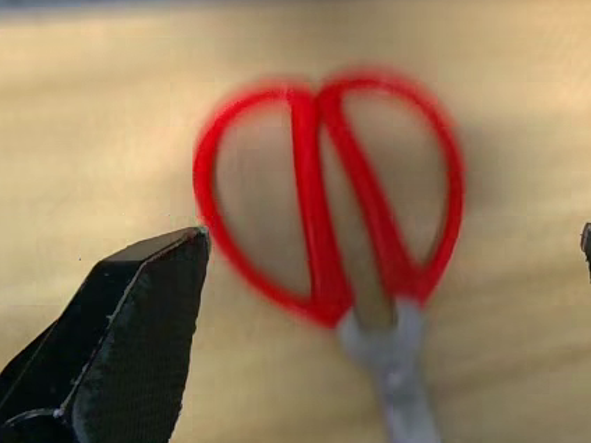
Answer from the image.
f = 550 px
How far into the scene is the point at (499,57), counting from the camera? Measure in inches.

The point at (499,57) sits about 8.5 in away.

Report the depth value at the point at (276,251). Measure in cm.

18.8 cm.

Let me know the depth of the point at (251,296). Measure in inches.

7.2 in from the camera.

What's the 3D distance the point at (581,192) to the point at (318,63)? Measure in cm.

11.4 cm

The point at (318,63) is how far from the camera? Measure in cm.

That's 20.9 cm.

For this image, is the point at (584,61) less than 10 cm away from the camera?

nope

